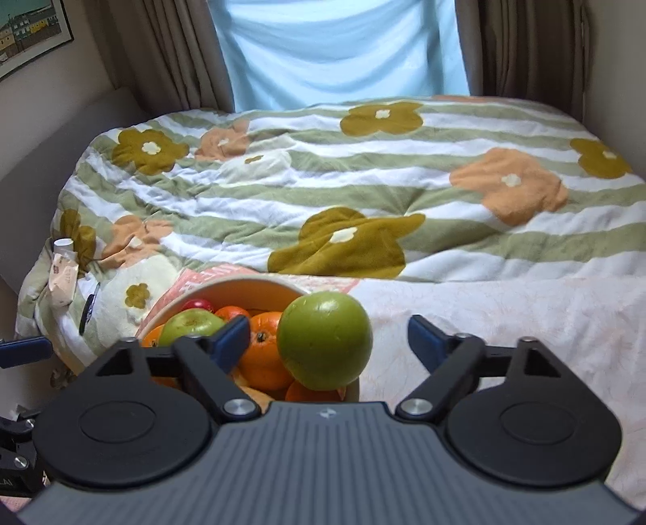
Input: Note to self: check how much farther the surface at (348, 85) is from the camera than the surface at (166, 287). (Unit: inches) Just the number.
Output: 25.7
Input: am i right that the surface at (451, 92) is further from camera than the surface at (474, 32)
Answer yes or no.
Output: yes
Input: Does the camera see the surface at (473, 345) at a greater distance than the surface at (319, 161)? Answer yes or no.
Output: no
Input: What's the depth of the surface at (215, 180) in this frame? (Unit: inches) Just the number.
Output: 34.4
